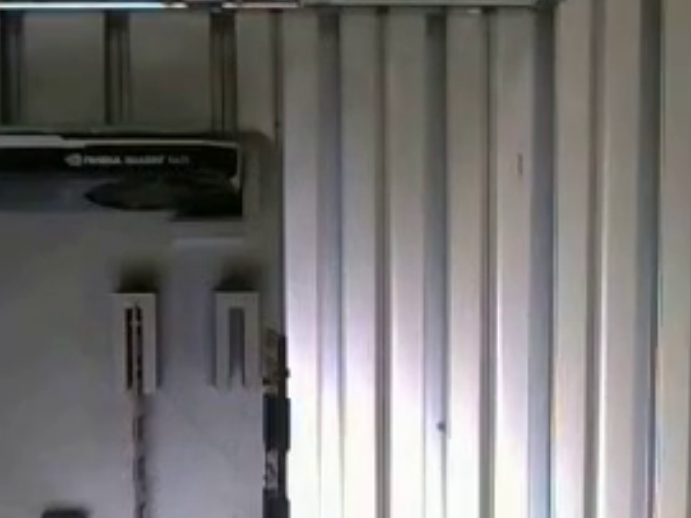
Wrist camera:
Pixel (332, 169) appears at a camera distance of 38 centimeters.
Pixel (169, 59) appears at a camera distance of 37 centimeters.
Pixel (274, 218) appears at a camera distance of 38 centimeters.
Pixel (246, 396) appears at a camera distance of 37 centimeters.
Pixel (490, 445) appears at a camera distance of 39 centimeters.
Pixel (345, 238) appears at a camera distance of 38 centimeters.
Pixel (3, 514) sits 36 centimeters from the camera.
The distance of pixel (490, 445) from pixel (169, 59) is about 19 centimeters.
